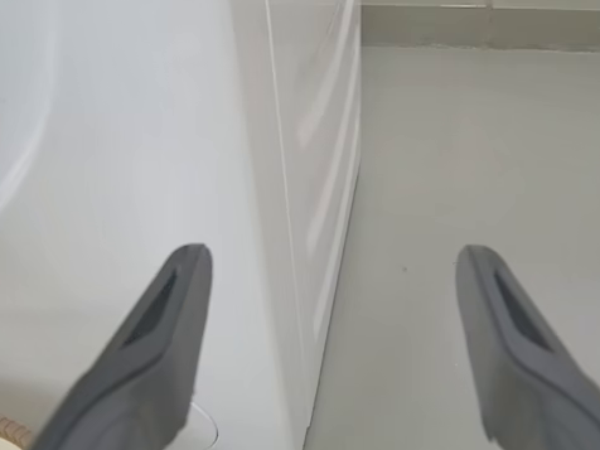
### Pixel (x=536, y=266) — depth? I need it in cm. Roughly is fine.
~65cm

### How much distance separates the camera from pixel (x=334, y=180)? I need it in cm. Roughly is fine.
~54cm

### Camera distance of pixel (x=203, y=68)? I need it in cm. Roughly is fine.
~25cm

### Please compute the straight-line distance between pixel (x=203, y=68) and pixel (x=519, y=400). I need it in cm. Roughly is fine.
~20cm

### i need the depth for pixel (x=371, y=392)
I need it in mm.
~549mm

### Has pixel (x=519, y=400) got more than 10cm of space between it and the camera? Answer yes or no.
no

